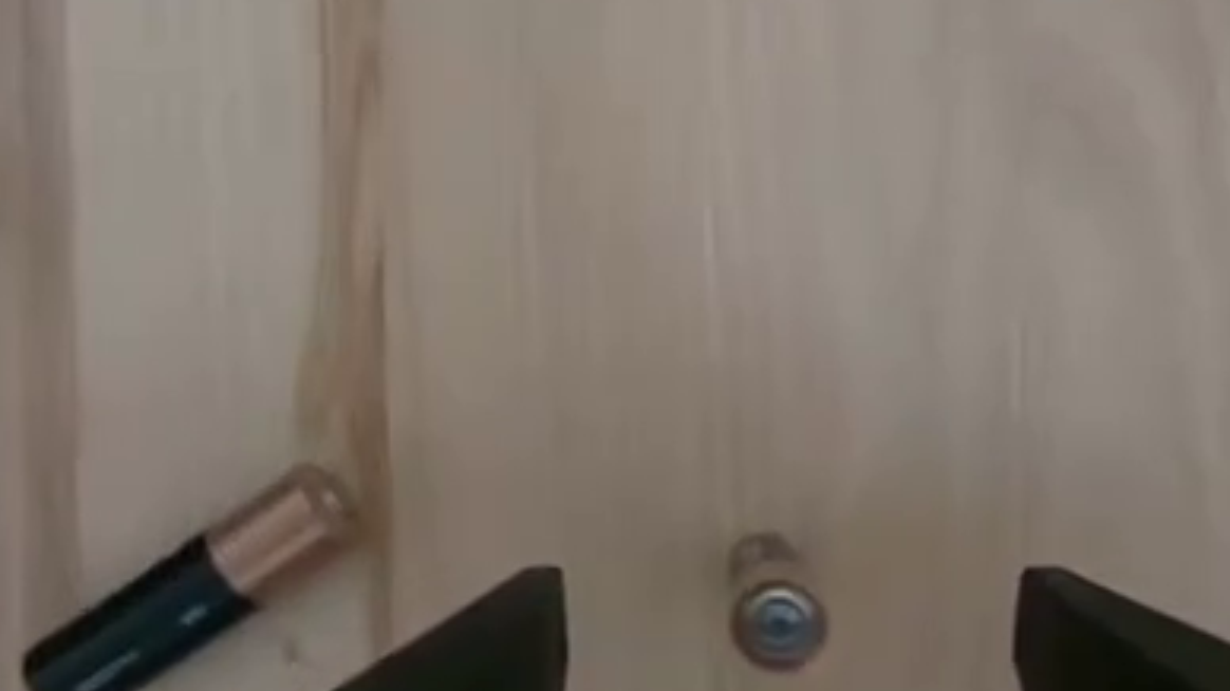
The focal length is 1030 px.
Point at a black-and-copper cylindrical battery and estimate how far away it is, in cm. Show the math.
Pixel: (286, 534)
Edges: (163, 558), (216, 636)
Span in the image = sqrt((216 - 163)^2 + (636 - 558)^2) = 94 px
Physical span ≈ 1.3 cm
Distance from the camera = focal length * physical span / span in the image = 1030 * 1.3 / 94 = 14.2 cm
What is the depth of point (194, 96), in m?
0.149
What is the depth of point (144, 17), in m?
0.149
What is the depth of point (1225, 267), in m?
0.145
